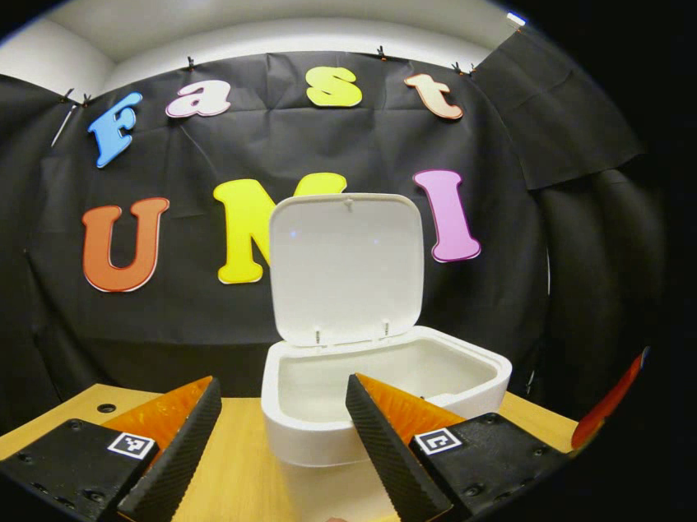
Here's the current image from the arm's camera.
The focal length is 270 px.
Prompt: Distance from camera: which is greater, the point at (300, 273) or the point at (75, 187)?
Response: The point at (75, 187)

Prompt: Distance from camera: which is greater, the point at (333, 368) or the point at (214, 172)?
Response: The point at (214, 172)

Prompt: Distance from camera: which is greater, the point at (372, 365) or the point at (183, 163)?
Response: The point at (183, 163)

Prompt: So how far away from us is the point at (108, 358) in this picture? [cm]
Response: About 41.4 cm

